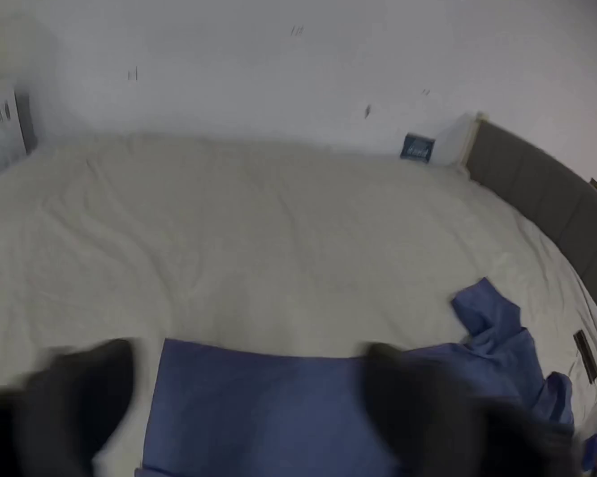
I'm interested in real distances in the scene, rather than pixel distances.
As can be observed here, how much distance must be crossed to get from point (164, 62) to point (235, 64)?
0.28 m

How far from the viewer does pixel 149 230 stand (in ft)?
1.29

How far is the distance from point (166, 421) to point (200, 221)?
1.126 feet

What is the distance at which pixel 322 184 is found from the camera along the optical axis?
26.55 inches

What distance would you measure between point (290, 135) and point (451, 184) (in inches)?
27.29

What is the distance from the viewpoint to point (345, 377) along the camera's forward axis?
0.912 ft

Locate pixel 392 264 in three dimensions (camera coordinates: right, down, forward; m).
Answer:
(0.178, 0.049, 0.462)

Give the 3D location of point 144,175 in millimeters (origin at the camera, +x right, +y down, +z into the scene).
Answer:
(-383, -158, 545)

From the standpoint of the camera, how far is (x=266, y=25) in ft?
2.34

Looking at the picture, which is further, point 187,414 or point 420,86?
point 420,86

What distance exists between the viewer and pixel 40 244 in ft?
0.96

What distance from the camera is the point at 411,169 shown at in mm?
944

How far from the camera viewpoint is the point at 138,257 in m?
0.34

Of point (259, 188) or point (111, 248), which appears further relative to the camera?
point (259, 188)

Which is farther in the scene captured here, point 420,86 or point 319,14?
point 420,86

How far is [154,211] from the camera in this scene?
44.1 centimetres

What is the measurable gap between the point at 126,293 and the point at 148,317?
0.06 meters

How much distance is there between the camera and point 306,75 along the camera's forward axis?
855mm

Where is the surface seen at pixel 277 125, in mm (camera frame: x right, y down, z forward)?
(-73, -457, 962)

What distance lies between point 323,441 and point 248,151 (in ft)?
2.57

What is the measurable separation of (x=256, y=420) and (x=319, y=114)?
40.18 inches

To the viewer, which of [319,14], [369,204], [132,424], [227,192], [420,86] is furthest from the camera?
[420,86]

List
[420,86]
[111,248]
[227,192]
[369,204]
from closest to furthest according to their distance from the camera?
1. [111,248]
2. [227,192]
3. [369,204]
4. [420,86]
